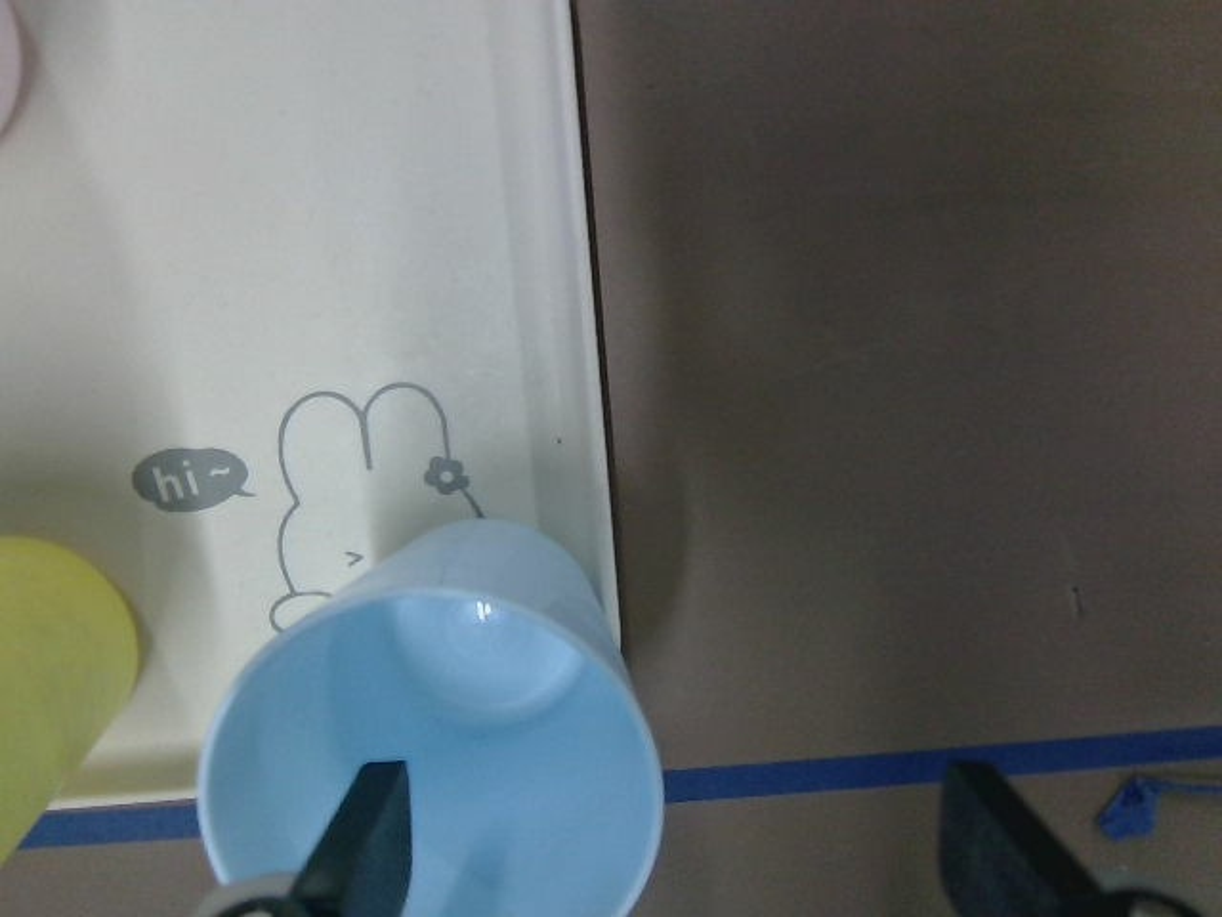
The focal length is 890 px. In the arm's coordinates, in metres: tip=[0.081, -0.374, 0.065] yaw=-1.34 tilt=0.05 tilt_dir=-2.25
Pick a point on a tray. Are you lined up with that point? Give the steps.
Tray: at (298, 342)
Spot straight below the gripper: (655, 635)
Error right in the picture ≈ -0.086 m
Error up in the picture ≈ 0.080 m
Picture right, in the arm's axes = (cos(yaw), sin(yaw)) = (cos(-1.34), sin(-1.34)) = (0.229, -0.973)
Picture up, in the arm's axes = (-sin(yaw), cos(yaw)) = (0.973, 0.229)
Move = error right × picture right + error up × picture up = -0.086 × (0.229, -0.973) + 0.080 × (0.973, 0.229) = (0.058, 0.102) m
Goal = tip + move = (0.081, -0.374) + (0.058, 0.102) = (0.139, -0.272) m
Length of the move = √(0.058² + 0.102²) = 0.117 m
Lined up (within 0.02 m)? 0.117 ≥ 0.02, so no
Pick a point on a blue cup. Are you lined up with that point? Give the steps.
Blue cup: at (468, 663)
Spot straight below the gripper: (655, 635)
Error right in the picture ≈ -0.049 m
Error up in the picture ≈ -0.005 m
Picture right, in the arm's axes = (cos(yaw), sin(yaw)) = (cos(-1.34), sin(-1.34)) = (0.229, -0.973)
Picture up, in the arm's axes = (-sin(yaw), cos(yaw)) = (0.973, 0.229)
Move = error right × picture right + error up × picture up = -0.049 × (0.229, -0.973) + (-0.005) × (0.973, 0.229) = (-0.016, 0.047) m
Goal = tip + move = (0.081, -0.374) + (-0.016, 0.047) = (0.065, -0.327) m
Length of the move = √((-0.016)² + 0.047²) = 0.050 m
Lined up (within 0.02 m)? 0.050 ≥ 0.02, so no
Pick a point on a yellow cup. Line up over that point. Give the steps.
Yellow cup: at (65, 621)
Spot straight below the gripper: (655, 635)
Error right in the picture ≈ -0.133 m
Error up in the picture ≈ 0.020 m
Picture right, in the arm's axes = (cos(yaw), sin(yaw)) = (cos(-1.34), sin(-1.34)) = (0.229, -0.973)
Picture up, in the arm's axes = (-sin(yaw), cos(yaw)) = (0.973, 0.229)
Move = error right × picture right + error up × picture up = -0.133 × (0.229, -0.973) + 0.020 × (0.973, 0.229) = (-0.011, 0.134) m
Goal = tip + move = (0.081, -0.374) + (-0.011, 0.134) = (0.070, -0.240) m
Length of the move = √((-0.011)² + 0.134²) = 0.134 m
Lined up to begin with (within 0.02 m)? 0.134 ≥ 0.02, so no
